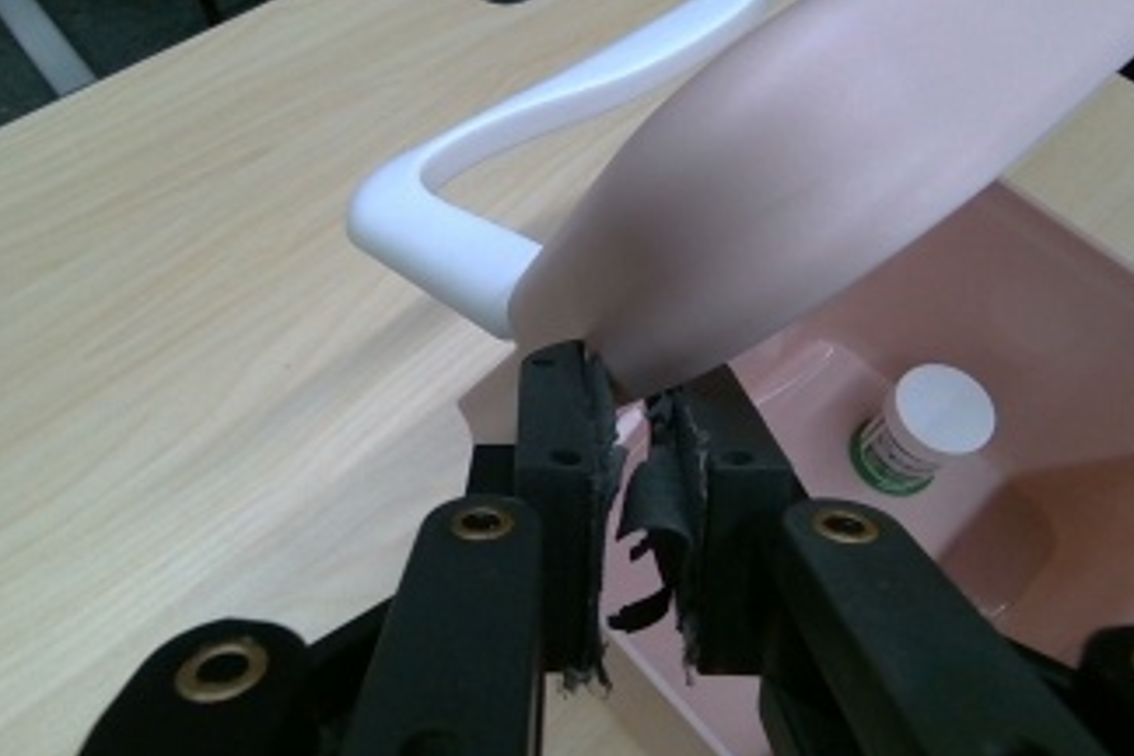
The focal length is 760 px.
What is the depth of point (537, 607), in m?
0.063
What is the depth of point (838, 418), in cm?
36.2
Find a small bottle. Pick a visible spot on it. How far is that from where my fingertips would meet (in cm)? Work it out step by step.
Where the fingertips would meet: at (620, 421), depth ~ 11.4 cm
Small bottle: at (929, 428), depth ~ 30.2 cm
Ahead = object depth - fingertip depth = 30.2 - 11.4 = 18.8 cm
Right of the fingertips ~ 13.9 cm
Down from the fingertips ~ 1.5 cm
Distance = sqrt(ahead**2 + right**2 + down**2) = sqrt(18.8**2 + 13.9**2 + 1.5**2) = 23.4 cm
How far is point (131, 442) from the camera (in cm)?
34.8
